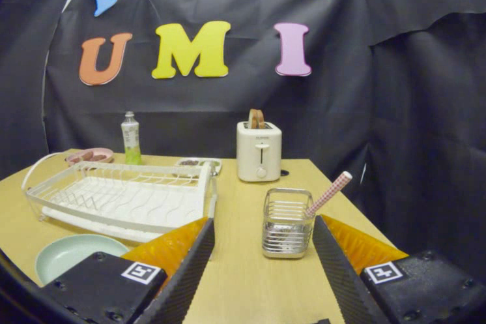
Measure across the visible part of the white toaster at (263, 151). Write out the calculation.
Physical size ≈ 12.2 cm
Edges: (236, 151), (281, 151)
Size in the image = 281 − 236 = 45 px
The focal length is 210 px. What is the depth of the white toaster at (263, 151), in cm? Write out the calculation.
Depth = focal length × physical size ÷ size in the image = 210 × 12.2 ÷ 45 = 56.9 cm
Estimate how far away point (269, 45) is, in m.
0.87
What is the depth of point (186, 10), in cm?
75.8
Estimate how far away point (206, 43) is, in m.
0.82
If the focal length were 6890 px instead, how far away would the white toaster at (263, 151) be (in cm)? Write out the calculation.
Depth = focal length × physical size ÷ size in the image = 6890 × 12.2 ÷ 45 = 1868.0 cm
